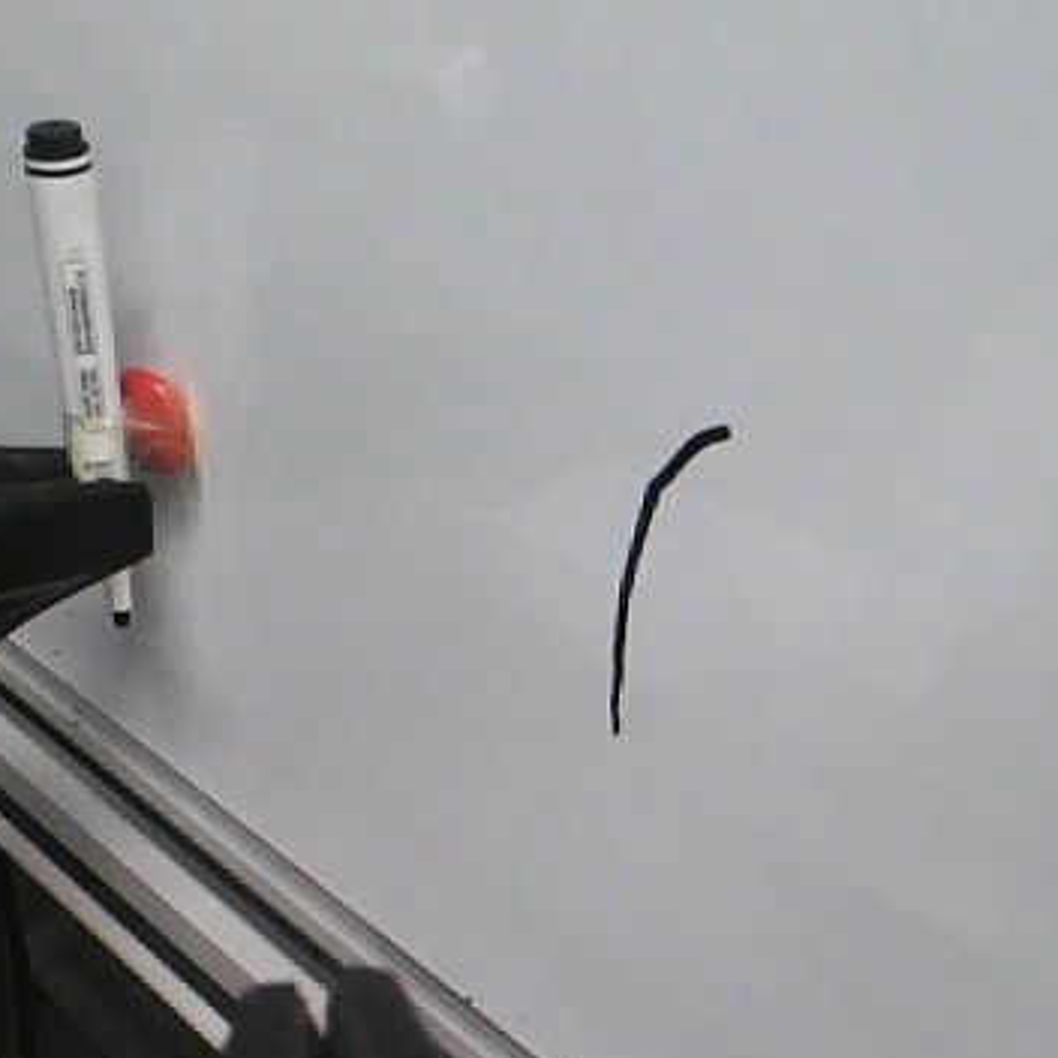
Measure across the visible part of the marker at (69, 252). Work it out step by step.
Actual size: about 8.5 cm
Endpoints: (53, 123), (99, 480)
Size in pixels = sqrt((99 - 53)^2 + (480 - 123)^2) = 360 px
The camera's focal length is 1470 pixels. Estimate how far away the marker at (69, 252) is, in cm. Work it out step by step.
Depth = focal length * actual size / size in pixels = 1470 * 8.5 / 360 = 34.7 cm
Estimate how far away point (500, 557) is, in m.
0.314
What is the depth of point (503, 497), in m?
0.307
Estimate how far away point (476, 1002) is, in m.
0.385
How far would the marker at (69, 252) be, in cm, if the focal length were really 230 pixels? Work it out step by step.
Depth = focal length * actual size / size in pixels = 230 * 8.5 / 360 = 5.4 cm
